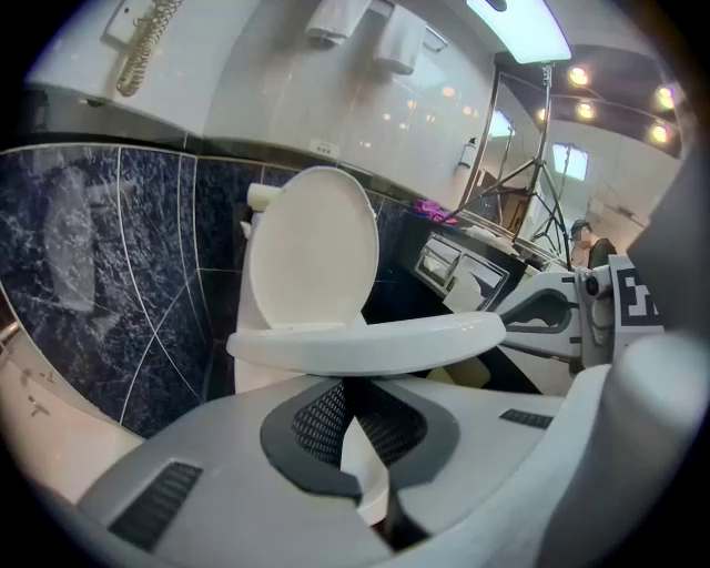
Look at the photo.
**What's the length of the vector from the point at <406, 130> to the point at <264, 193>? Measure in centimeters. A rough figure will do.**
Around 59 centimeters, point to point.

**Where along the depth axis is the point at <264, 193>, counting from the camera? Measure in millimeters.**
About 428 millimeters.

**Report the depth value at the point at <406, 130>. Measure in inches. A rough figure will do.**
Maybe 20 inches.

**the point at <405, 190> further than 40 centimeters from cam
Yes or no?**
Yes.

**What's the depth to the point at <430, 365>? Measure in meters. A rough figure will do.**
Roughly 0.08 meters from the viewpoint.

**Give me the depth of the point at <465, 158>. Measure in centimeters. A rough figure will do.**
Somewhere near 60 centimeters.

